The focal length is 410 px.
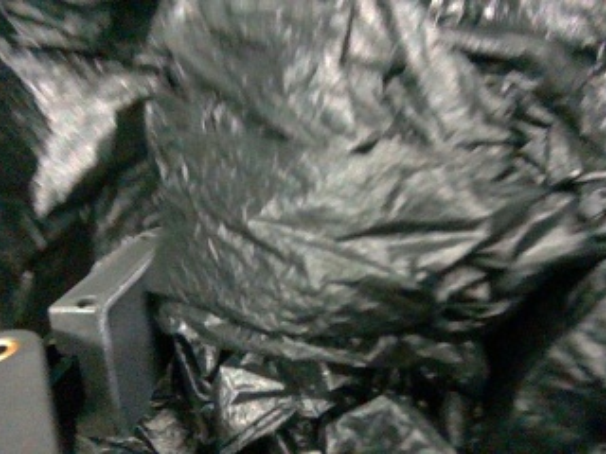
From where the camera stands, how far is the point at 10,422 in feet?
0.158

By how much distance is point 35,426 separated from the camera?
0.156 ft

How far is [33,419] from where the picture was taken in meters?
0.049

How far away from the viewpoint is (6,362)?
5.7 centimetres

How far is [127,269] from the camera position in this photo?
0.075 m

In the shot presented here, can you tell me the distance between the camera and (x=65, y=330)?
0.211 ft

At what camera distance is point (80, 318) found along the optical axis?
2.51 inches

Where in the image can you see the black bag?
[372, 218]

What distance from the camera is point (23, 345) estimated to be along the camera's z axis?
6.1 centimetres
